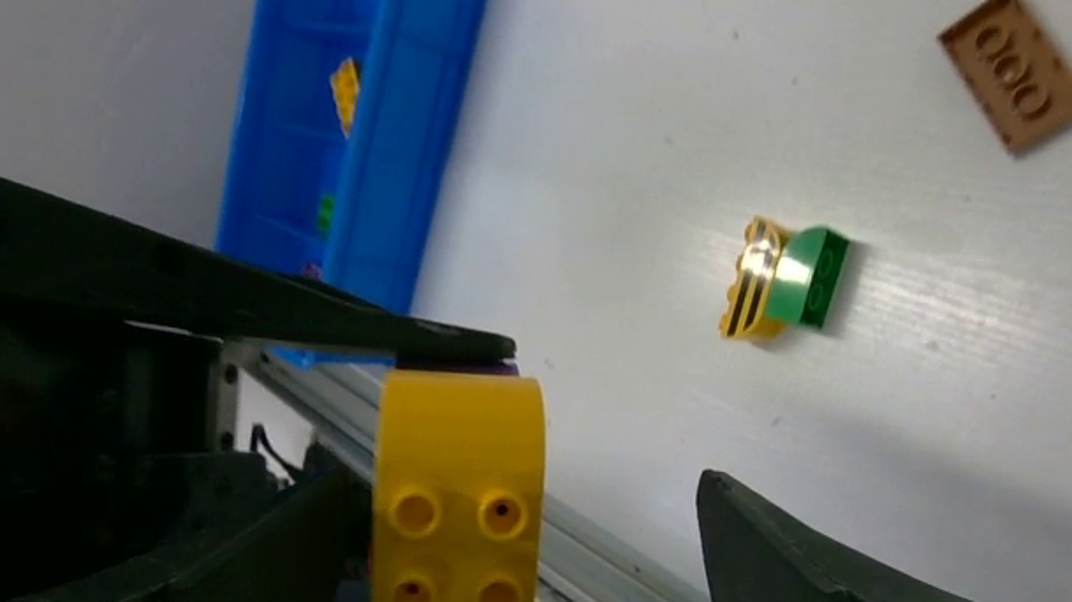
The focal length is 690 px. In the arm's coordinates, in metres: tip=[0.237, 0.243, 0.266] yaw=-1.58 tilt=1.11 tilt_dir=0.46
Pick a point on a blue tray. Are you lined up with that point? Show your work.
Blue tray: at (411, 30)
Where the gripper would land if lowered vertically: (521, 485)
Offset right in the image ≈ -0.280 m
Offset up in the image ≈ 0.289 m
Image right, in the arm's axes = (cos(yaw), sin(yaw)) = (cos(-1.58), sin(-1.58)) = (-0.009, -1.000)
Image up, in the arm's axes = (-sin(yaw), cos(yaw)) = (1.000, -0.009)
Move = offset right × image right + offset up × image up = -0.280 × (-0.009, -1.000) + 0.289 × (1.000, -0.009) = (0.292, 0.277) m
Goal = tip + move = (0.237, 0.243) + (0.292, 0.277) = (0.529, 0.520) m
Distance to move = √(0.292² + 0.277²) = 0.402 m
Lined up (within 0.02 m)? 0.402 ≥ 0.02, so no
